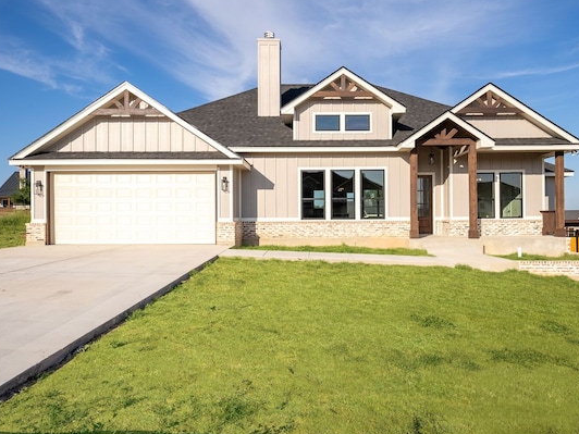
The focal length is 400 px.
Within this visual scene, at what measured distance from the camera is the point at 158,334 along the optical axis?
507 centimetres

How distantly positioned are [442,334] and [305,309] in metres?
2.09

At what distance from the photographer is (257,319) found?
5731 mm

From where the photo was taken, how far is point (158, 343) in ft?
15.6

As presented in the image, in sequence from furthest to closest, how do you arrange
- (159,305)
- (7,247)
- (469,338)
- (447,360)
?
(7,247), (159,305), (469,338), (447,360)

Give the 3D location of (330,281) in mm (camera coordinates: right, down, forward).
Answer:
(898, 1402, 8634)

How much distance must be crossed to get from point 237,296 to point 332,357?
313 cm

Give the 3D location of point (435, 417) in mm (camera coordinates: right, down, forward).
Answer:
(1162, 1587, 3099)

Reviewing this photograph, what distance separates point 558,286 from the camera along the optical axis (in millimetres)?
9222

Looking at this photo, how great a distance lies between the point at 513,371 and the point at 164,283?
19.2 feet

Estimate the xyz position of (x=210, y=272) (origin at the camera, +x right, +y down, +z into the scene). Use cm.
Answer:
(-180, 127, 919)

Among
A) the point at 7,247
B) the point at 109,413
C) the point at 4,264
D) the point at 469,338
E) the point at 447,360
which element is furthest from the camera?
the point at 7,247

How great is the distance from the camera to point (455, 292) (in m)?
7.92

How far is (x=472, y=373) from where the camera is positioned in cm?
393

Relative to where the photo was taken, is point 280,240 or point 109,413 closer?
point 109,413

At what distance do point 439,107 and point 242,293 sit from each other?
15.6 metres

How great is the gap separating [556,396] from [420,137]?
1213 cm

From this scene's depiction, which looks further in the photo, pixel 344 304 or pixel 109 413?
pixel 344 304

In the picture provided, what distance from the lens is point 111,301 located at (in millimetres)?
6301

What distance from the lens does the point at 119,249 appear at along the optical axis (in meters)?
12.6

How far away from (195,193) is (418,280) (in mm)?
8585

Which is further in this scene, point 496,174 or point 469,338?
point 496,174

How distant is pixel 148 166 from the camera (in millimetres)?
14109
